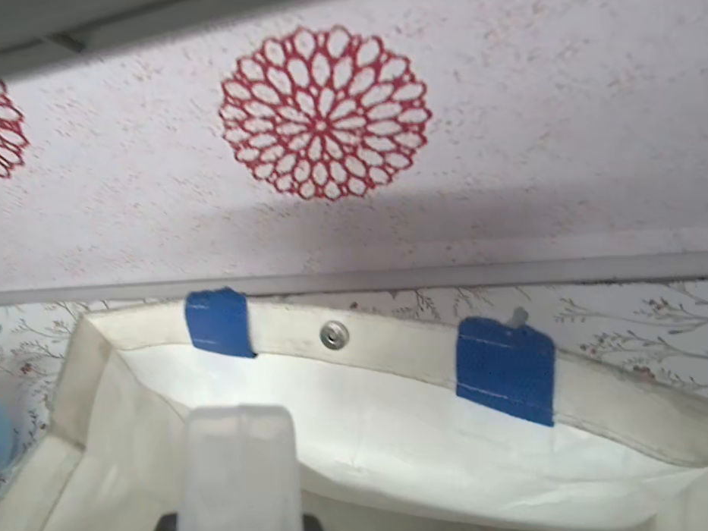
[request] Give the depth of pixel (236, 256) relative to the camera.
A. 120.5cm
B. 56.1cm
C. 258.6cm
[reply] B. 56.1cm
[request] Give the depth of pixel (269, 434) relative to the camera.
A. 13.2cm
B. 5.2cm
C. 8.3cm
[reply] C. 8.3cm
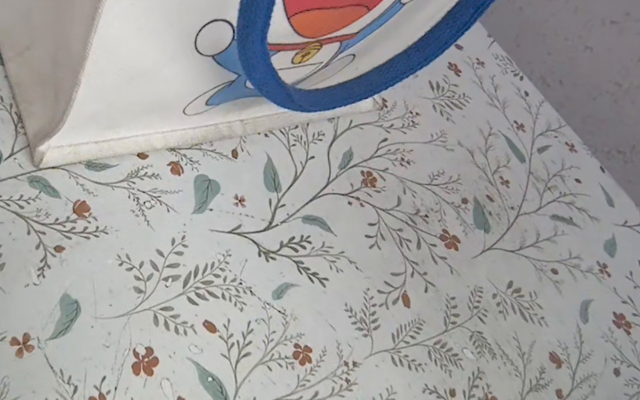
[request] Give the depth of pixel (115, 326) relative to the camera.
A. 27.3cm
B. 51.5cm
[reply] A. 27.3cm
[request] Give the depth of pixel (544, 100) relative to the camera.
A. 44.9cm
B. 65.6cm
[reply] B. 65.6cm
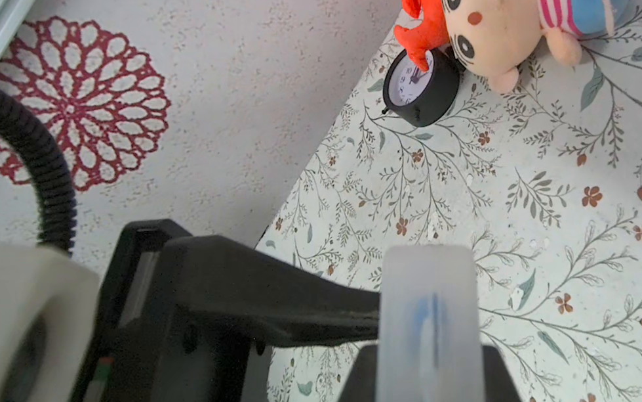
[request] Give the depth of pixel (410, 288) relative to the camera.
A. 18.6cm
B. 8.6cm
[reply] B. 8.6cm
[request] Give the depth of pixel (399, 362) relative to the camera.
A. 33.8cm
B. 8.1cm
C. 16.6cm
[reply] B. 8.1cm
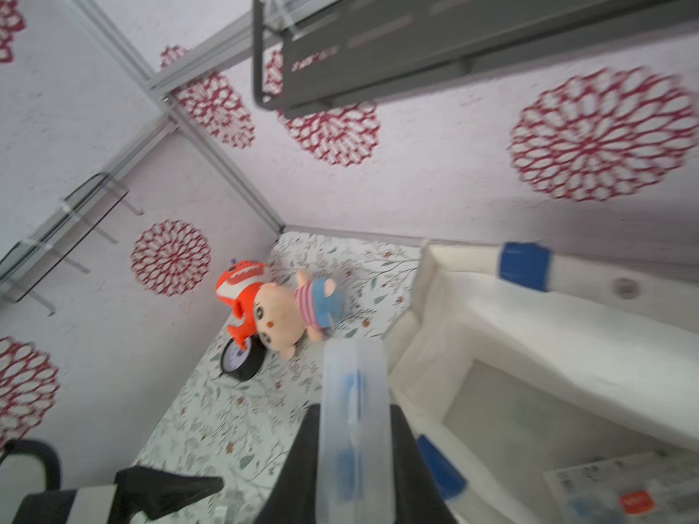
[request] Give the depth of pixel (81, 186) relative to the camera.
A. 91.6cm
B. 56.1cm
[reply] B. 56.1cm
[request] Give the depth of pixel (237, 194) relative to the camera.
A. 237.7cm
B. 47.7cm
C. 139.1cm
D. 81.4cm
[reply] D. 81.4cm
